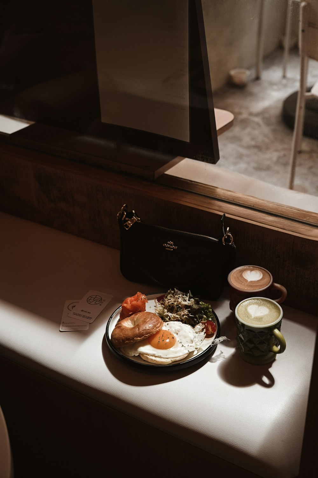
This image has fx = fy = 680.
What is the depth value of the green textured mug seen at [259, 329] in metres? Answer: About 1.22 meters.
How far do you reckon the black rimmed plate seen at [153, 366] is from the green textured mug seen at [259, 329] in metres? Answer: About 0.20 meters.
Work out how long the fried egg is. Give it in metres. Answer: About 0.16 meters.
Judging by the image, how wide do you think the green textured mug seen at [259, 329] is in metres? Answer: About 0.08 meters.
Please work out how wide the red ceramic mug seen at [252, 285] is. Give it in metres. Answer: About 0.10 meters.
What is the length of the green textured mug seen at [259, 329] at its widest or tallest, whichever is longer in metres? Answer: About 0.12 meters.
